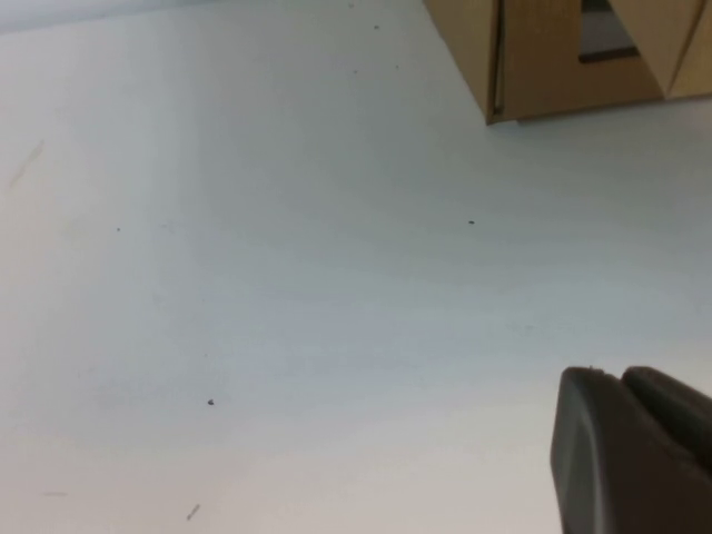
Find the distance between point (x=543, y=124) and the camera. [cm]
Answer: Approximately 47.2 centimetres.
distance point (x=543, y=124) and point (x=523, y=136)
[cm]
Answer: Approximately 2.0 centimetres.
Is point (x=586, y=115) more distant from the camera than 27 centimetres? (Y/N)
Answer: Y.
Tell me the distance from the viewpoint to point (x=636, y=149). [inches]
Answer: Approximately 17.2 inches.
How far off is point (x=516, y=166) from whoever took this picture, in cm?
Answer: Approximately 43.8 centimetres.
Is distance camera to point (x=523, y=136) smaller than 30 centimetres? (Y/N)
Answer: N.
